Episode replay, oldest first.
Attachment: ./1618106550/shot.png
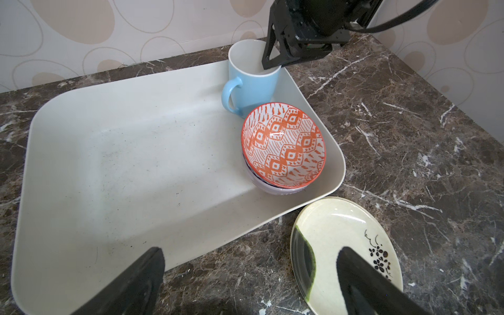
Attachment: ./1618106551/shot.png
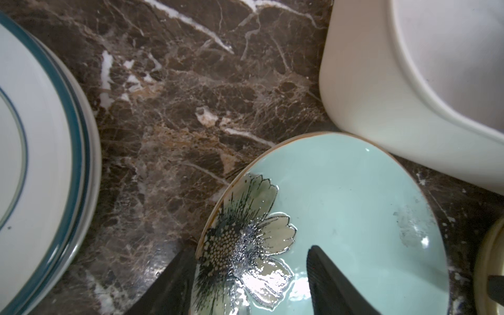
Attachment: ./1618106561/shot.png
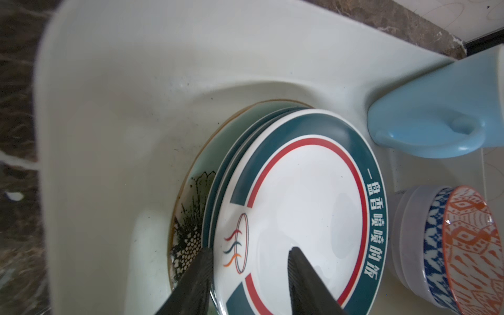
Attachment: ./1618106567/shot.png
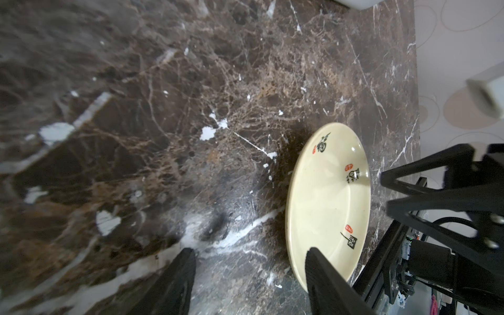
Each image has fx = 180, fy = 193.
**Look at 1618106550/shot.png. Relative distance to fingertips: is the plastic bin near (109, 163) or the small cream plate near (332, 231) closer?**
That would be the small cream plate.

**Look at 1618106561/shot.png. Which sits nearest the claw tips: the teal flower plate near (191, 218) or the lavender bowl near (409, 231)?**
The teal flower plate sits closer.

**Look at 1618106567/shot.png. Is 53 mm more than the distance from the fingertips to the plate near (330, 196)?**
No

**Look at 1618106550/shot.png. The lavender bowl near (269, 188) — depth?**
Maybe 223 mm.

